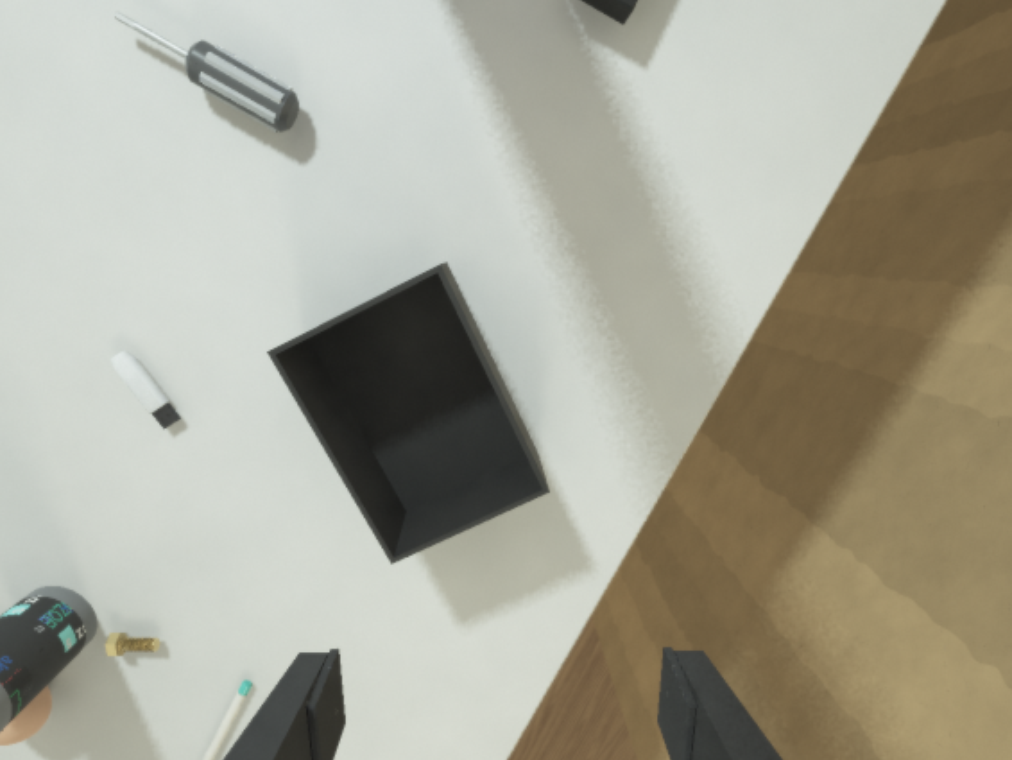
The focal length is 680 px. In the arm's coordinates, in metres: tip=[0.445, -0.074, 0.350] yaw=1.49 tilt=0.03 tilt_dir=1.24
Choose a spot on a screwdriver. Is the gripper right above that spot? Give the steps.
Screwdriver: pixel (231, 81)
Where the gripper would land: (484, 390)
Offset right in the image: about -0.129 m
Offset up in the image: about 0.167 m
Image right, in the arm's axes = (cos(yaw), sin(yaw)) = (cos(1.49), sin(1.49)) = (0.081, 0.997)
Image up, in the arm's axes = (-sin(yaw), cos(yaw)) = (-0.997, 0.081)
Move = offset right * image right + offset up * image up = -0.129 * (0.081, 0.997) + 0.167 * (-0.997, 0.081) = (-0.177, -0.115) m
Target = tip + move = (0.445, -0.074) + (-0.177, -0.115) = (0.268, -0.189) m
Distance to move = sqrt((-0.177)^2 + (-0.115)^2) = 0.211 m
Lined up (within 0.02 m)? 0.211 >= 0.02, so no
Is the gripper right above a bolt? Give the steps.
Bolt: pixel (124, 644)
Where the gripper would land: (484, 390)
Offset right in the image: about -0.250 m
Offset up in the image: about -0.172 m
Image right, in the arm's axes = (cos(yaw), sin(yaw)) = (cos(1.49), sin(1.49)) = (0.081, 0.997)
Image up, in the arm's axes = (-sin(yaw), cos(yaw)) = (-0.997, 0.081)
Move = offset right * image right + offset up * image up = -0.250 * (0.081, 0.997) + (-0.172) * (-0.997, 0.081) = (0.151, -0.263) m
Target = tip + move = (0.445, -0.074) + (0.151, -0.263) = (0.596, -0.337) m
Distance to move = sqrt(0.151^2 + (-0.263)^2) = 0.303 m
Lined up (within 0.02 m)? 0.303 >= 0.02, so no
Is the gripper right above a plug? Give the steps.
Plug: pixel (144, 388)
Where the gripper would land: (484, 390)
Offset right in the image: about -0.207 m
Offset up in the image: about 0.005 m
Image right, in the arm's axes = (cos(yaw), sin(yaw)) = (cos(1.49), sin(1.49)) = (0.081, 0.997)
Image up, in the arm's axes = (-sin(yaw), cos(yaw)) = (-0.997, 0.081)
Move = offset right * image right + offset up * image up = -0.207 * (0.081, 0.997) + 0.005 * (-0.997, 0.081) = (-0.022, -0.206) m
Target = tip + move = (0.445, -0.074) + (-0.022, -0.206) = (0.423, -0.280) m
Distance to move = sqrt((-0.022)^2 + (-0.206)^2) = 0.207 m
Lined up (within 0.02 m)? 0.207 >= 0.02, so no
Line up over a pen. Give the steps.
Pen: pixel (224, 726)
Where the gripper would land: (484, 390)
Offset right in the image: about -0.193 m
Offset up in the image: about -0.245 m
Image right, in the arm's axes = (cos(yaw), sin(yaw)) = (cos(1.49), sin(1.49)) = (0.081, 0.997)
Image up, in the arm's axes = (-sin(yaw), cos(yaw)) = (-0.997, 0.081)
Move = offset right * image right + offset up * image up = -0.193 * (0.081, 0.997) + (-0.245) * (-0.997, 0.081) = (0.229, -0.212) m
Target = tip + move = (0.445, -0.074) + (0.229, -0.212) = (0.674, -0.286) m
Distance to move = sqrt(0.229^2 + (-0.212)^2) = 0.312 m
Lined up before the move (within 0.02 m)? 0.312 >= 0.02, so no
